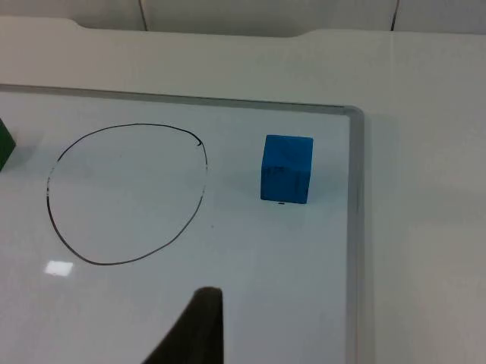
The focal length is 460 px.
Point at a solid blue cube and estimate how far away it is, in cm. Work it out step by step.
Pixel: (287, 155)
Edge pixels: (283, 201), (289, 136)
Size in pixels = √((289 − 283)² + (201 − 136)²) = 65 px
True size ≈ 6.7 cm
Depth = focal length × true size ÷ size in pixels = 460 × 6.7 ÷ 65 = 47.4 cm
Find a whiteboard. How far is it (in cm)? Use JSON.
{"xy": [132, 185], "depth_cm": 51.4}
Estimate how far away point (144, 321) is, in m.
0.406
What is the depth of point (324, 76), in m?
0.635
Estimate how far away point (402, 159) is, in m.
0.524
